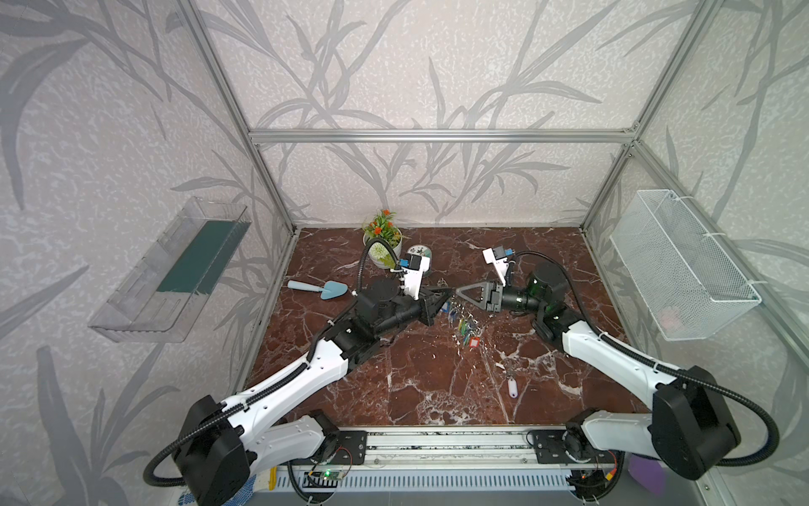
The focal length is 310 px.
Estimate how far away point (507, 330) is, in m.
0.959
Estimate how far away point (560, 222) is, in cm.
128.5
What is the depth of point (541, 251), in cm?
116.8
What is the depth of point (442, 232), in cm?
122.3
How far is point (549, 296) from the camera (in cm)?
61.3
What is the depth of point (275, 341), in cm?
93.7
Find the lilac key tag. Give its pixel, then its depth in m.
(512, 387), 0.849 m
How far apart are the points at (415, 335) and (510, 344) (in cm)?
28.9
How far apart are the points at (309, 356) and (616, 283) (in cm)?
106.5
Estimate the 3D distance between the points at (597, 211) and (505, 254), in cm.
71.0
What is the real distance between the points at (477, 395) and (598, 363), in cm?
38.5
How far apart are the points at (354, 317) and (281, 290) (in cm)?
56.7
